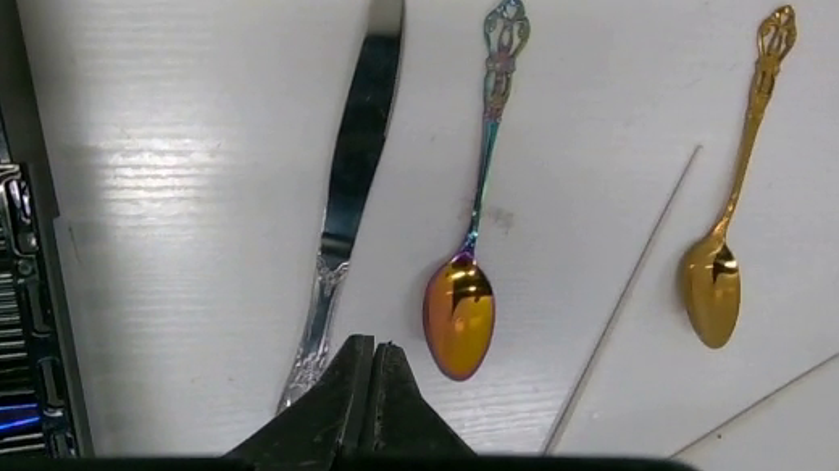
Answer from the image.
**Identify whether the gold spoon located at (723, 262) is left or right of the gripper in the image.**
right

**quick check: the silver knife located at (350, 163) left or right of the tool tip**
left

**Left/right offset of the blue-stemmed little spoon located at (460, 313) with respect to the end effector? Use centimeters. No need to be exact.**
3 to the right

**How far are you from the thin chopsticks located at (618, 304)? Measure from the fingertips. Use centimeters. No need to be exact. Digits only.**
20

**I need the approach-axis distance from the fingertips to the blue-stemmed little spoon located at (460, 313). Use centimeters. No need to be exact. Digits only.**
8

